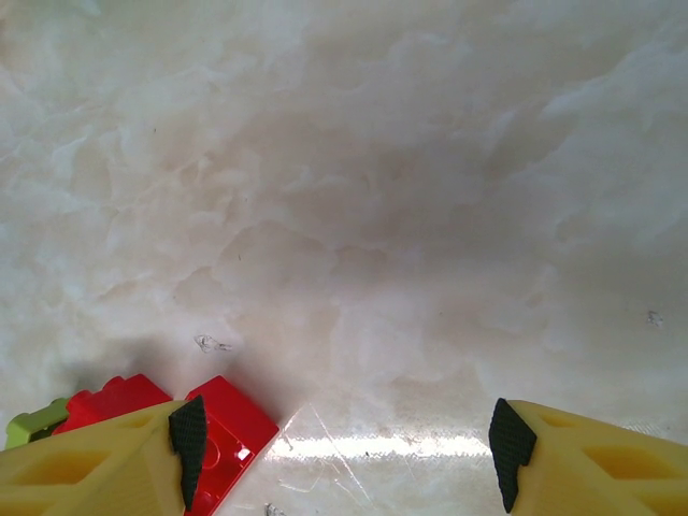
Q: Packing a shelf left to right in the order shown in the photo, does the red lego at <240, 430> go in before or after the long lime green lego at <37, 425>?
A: after
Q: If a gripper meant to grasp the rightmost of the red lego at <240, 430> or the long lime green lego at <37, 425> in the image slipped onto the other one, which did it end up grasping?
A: the long lime green lego
